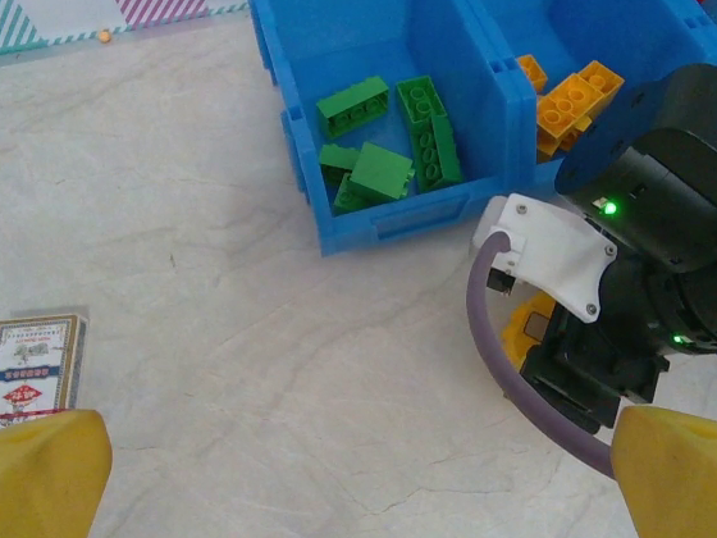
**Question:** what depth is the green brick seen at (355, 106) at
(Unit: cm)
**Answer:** About 43.6 centimeters.

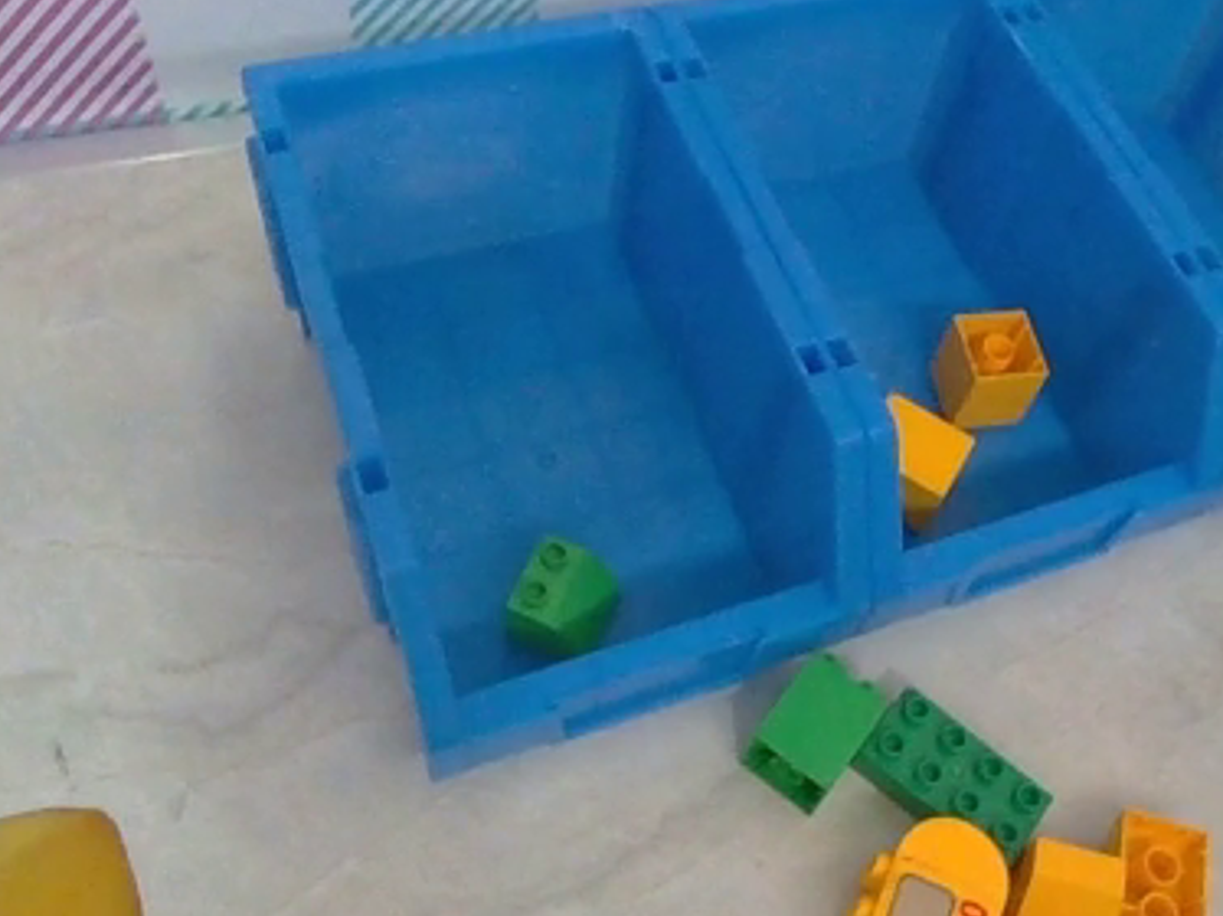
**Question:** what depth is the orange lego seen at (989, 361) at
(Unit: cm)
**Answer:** About 52.1 centimeters.

